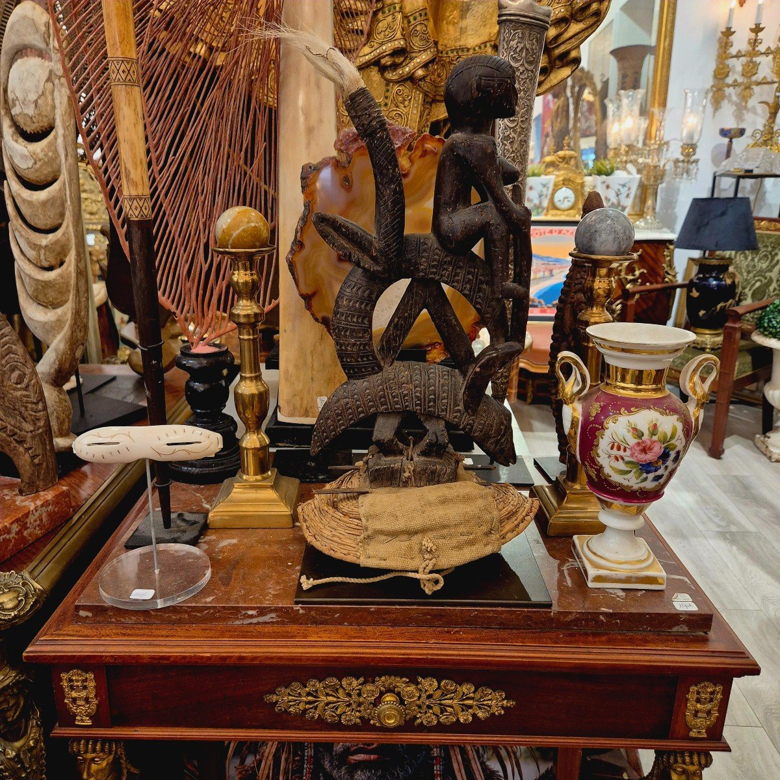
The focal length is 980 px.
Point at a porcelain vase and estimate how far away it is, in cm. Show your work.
Location: (630, 441)
Edge pixels: (613, 586), (644, 324)
Size in the image = sqrt((644 - 613)^2 + (586 - 324)^2) = 264 px
True size: about 27.0 cm
Distance from the camera = focal length * true size / size in the image = 980 * 27.0 / 264 = 100.2 cm
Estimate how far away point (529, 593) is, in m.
1.021
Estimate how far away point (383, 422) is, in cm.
109.0
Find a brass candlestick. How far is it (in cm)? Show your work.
Location: (253, 408)
Edge pixels: (246, 249), (257, 527)
Size in the image = sqrt((257 - 246)^2 + (527 - 249)^2) = 278 px
True size: about 32.5 cm
Distance from the camera = focal length * true size / size in the image = 980 * 32.5 / 278 = 114.6 cm
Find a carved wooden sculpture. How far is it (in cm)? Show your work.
Location: (426, 277)
Edge pixels: (414, 483), (461, 62)
Size in the image = sqrt((461 - 414)^2 + (483 - 62)^2) = 424 px
True size: about 45.4 cm
Distance from the camera = focal length * true size / size in the image = 980 * 45.4 / 424 = 104.9 cm
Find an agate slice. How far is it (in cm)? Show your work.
Location: (357, 206)
Edge pixels: (348, 131), (406, 346)
Size in the image = sqrt((406 - 348)^2 + (346 - 131)^2) = 223 px
True size: about 28.3 cm
Distance from the camera = focal length * true size / size in the image = 980 * 28.3 / 223 = 124.4 cm
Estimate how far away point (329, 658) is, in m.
0.979
